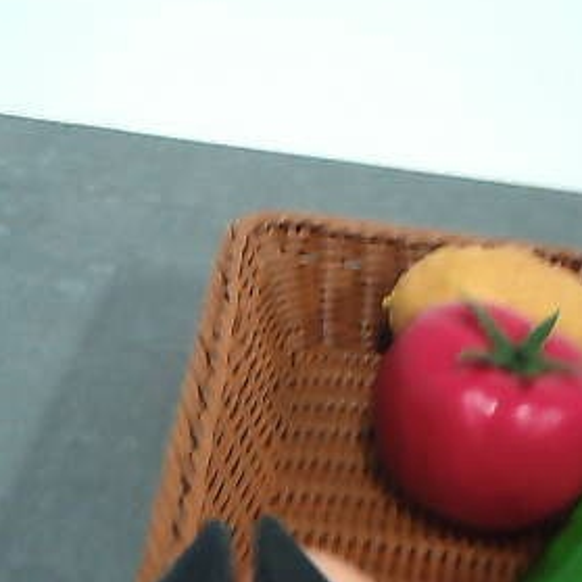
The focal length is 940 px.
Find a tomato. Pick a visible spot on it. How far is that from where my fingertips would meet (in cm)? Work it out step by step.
Where the fingertips would meet: pixel (250, 548), depth ≈ 12.3 cm
Tomato: pixel (493, 422), depth ≈ 31.8 cm
Forward = object depth - fingertip depth = 31.8 - 12.3 = 19.5 cm
Right of the fingertips ≈ 8.3 cm
Down from the fingertips ≈ 0.5 cm
Total distance = sqrt(forward^2 + right^2 + down^2) = sqrt(19.5^2 + 8.3^2 + 0.5^2) = 21.2 cm
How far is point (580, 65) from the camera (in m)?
0.724
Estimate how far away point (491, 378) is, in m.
0.325
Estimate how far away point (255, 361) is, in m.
0.391
